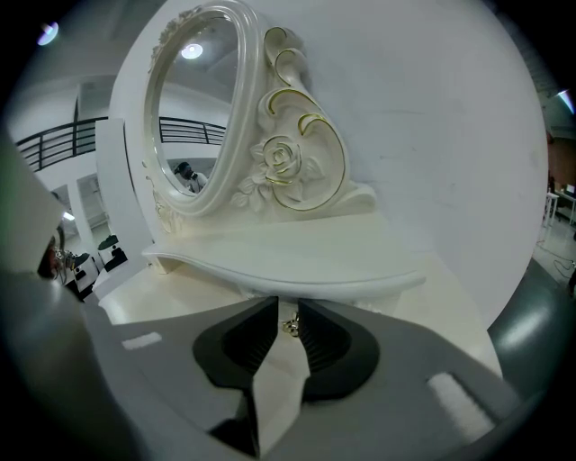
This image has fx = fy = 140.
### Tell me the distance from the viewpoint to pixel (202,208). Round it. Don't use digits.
Twenty-nine centimetres.

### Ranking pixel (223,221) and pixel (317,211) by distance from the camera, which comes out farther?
Pixel (223,221).

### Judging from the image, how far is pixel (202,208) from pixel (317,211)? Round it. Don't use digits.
Twenty-six centimetres.

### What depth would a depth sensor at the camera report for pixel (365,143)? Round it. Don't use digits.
Fourteen centimetres.

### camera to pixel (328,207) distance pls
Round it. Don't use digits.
Eighteen centimetres.

